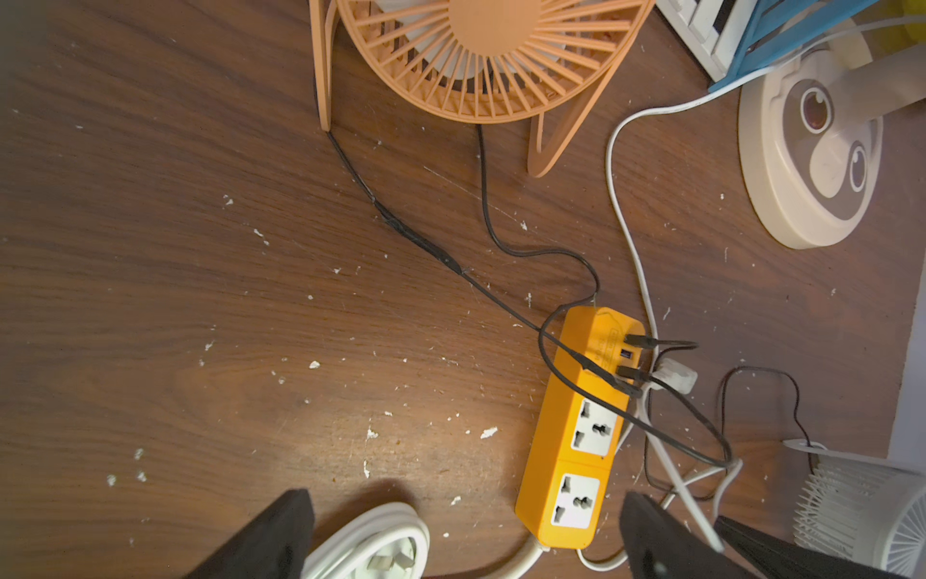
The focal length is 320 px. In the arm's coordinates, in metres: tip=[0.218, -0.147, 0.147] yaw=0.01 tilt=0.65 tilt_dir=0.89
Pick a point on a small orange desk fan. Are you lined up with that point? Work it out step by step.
Small orange desk fan: at (480, 61)
Spot straight below the gripper: (377, 396)
Offset right in the picture ~ 0.033 m
Offset up in the picture ~ 0.162 m
Picture right, in the arm's axes = (cos(yaw), sin(yaw)) = (cos(0.01), sin(0.01)) = (1.000, 0.010)
Picture up, in the arm's axes = (-sin(yaw), cos(yaw)) = (-0.010, 1.000)
Move = offset right * picture right + offset up * picture up = 0.033 * (1.000, 0.010) + 0.162 * (-0.010, 1.000) = (0.031, 0.162) m
Goal = tip + move = (0.218, -0.147) + (0.031, 0.162) = (0.249, 0.015) m
Length of the move = sqrt(0.031**2 + 0.162**2) = 0.165 m
Lined up (within 0.02 m)? 0.165 >= 0.02, so no
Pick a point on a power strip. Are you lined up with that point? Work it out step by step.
Power strip: at (570, 459)
Spot straight below the gripper: (377, 396)
Offset right in the picture ~ 0.124 m
Offset up in the picture ~ -0.044 m
Picture right, in the arm's axes = (cos(yaw), sin(yaw)) = (cos(0.01), sin(0.01)) = (1.000, 0.010)
Picture up, in the arm's axes = (-sin(yaw), cos(yaw)) = (-0.010, 1.000)
Move = offset right * picture right + offset up * picture up = 0.124 * (1.000, 0.010) + (-0.044) * (-0.010, 1.000) = (0.124, -0.043) m
Goal = tip + move = (0.218, -0.147) + (0.124, -0.043) = (0.342, -0.190) m
Length of the move = sqrt(0.124**2 + (-0.043)**2) = 0.131 m
Lined up (within 0.02 m)? 0.131 >= 0.02, so no
